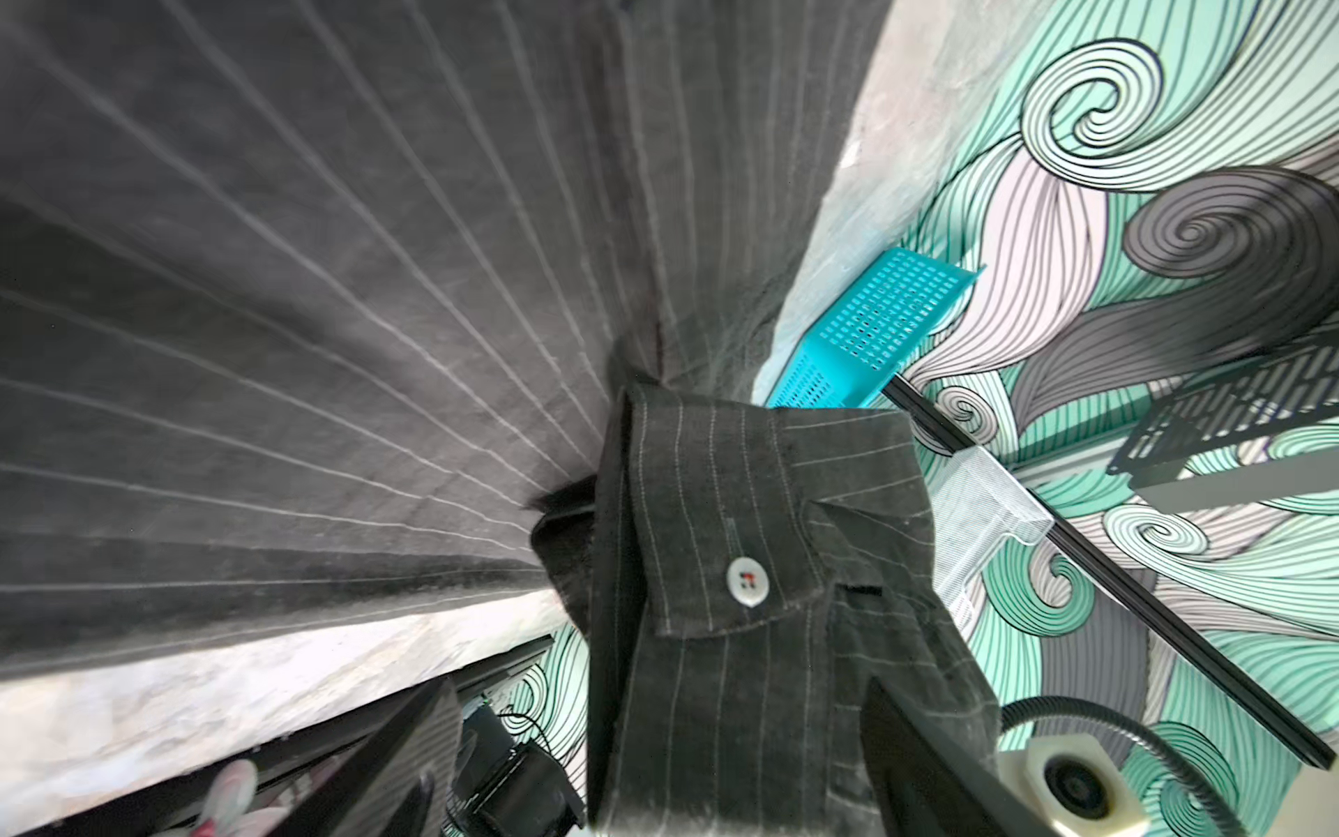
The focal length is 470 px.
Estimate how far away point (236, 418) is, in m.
0.086
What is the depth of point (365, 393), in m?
0.103
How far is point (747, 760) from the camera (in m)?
0.116
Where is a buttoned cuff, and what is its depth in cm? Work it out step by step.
Pixel: (747, 579)
Opposite edges: (704, 397), (745, 627)
Apparent size = √((745 − 704)² + (627 − 397)²) = 234 px
Physical size ≈ 6.7 cm
Depth = focal length × physical size ÷ apparent size = 470 × 6.7 ÷ 234 = 13.5 cm
